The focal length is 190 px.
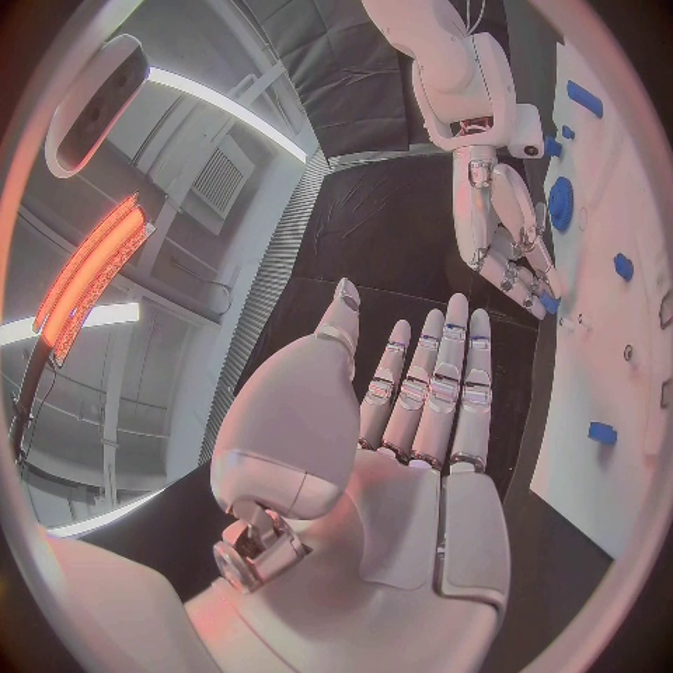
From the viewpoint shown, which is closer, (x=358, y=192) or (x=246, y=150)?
(x=358, y=192)

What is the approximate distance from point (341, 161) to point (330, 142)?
0.572 ft

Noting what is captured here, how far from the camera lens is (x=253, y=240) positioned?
1634 millimetres

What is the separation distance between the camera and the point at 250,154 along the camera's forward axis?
1.70 m

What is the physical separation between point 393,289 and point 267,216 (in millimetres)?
1467

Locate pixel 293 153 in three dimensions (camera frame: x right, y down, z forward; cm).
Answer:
(-45.2, -148.1, 151.2)

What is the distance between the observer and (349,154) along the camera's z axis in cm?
121.7

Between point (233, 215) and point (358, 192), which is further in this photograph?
point (233, 215)

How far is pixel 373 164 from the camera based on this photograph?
1066 millimetres

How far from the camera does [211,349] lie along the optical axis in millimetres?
1550

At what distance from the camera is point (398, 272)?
812 mm

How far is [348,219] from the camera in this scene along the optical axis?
40.75 inches

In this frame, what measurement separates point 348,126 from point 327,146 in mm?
211

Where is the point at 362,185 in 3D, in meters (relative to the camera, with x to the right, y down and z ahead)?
(0.148, -0.784, 1.053)

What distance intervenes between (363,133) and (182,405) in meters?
2.52

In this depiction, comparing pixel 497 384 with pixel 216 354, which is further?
pixel 216 354

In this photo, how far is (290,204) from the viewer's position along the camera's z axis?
4.704 ft

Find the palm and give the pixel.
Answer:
[422,463]
